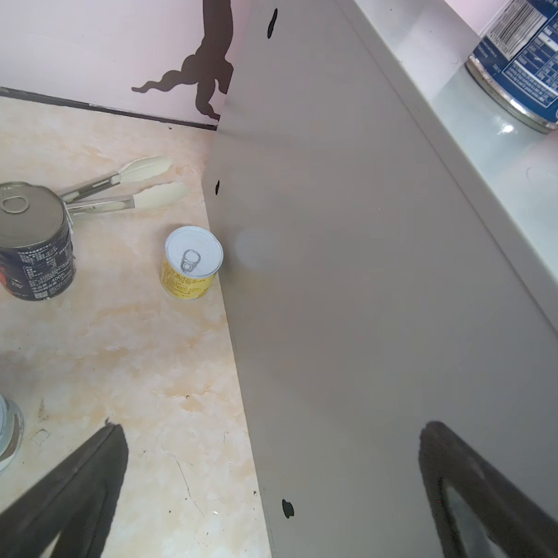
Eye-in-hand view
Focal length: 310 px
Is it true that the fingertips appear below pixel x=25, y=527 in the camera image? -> No.
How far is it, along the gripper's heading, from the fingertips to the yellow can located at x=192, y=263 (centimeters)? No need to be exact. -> Looks like 29 cm.
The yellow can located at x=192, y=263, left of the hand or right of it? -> Looks like left.
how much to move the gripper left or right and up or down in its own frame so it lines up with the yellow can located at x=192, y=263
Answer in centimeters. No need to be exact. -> Shift 9 cm left and 9 cm down.
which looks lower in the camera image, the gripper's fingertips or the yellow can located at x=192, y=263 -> In the camera image, the gripper's fingertips appear lower than the yellow can located at x=192, y=263.
